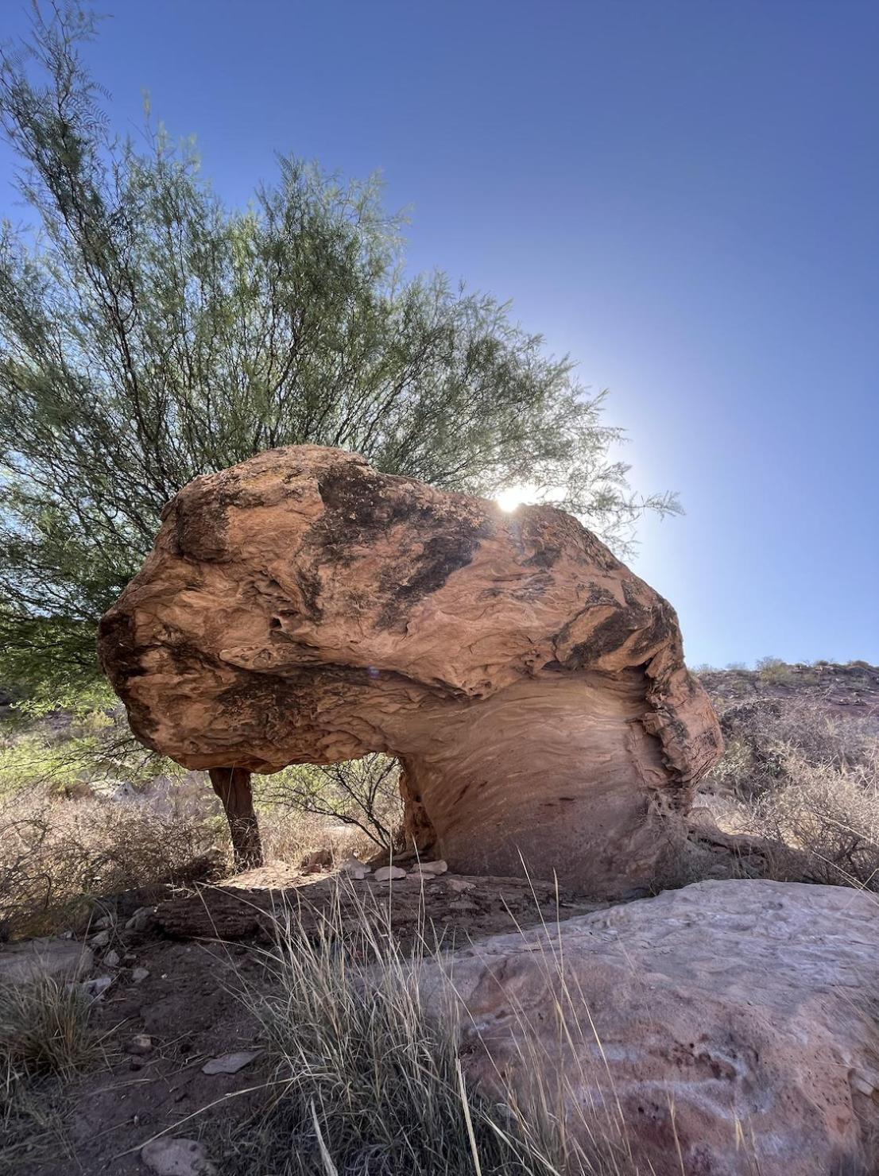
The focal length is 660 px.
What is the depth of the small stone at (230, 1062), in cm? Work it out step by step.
Edge pixels: (202, 1067), (256, 1057)
Physical size ≈ 21.3 cm
Size in the image = sqrt((256 - 202)^2 + (1067 - 1057)^2) = 55 px
Depth = focal length * physical size / size in the image = 660 * 21.3 / 55 = 255.6 cm
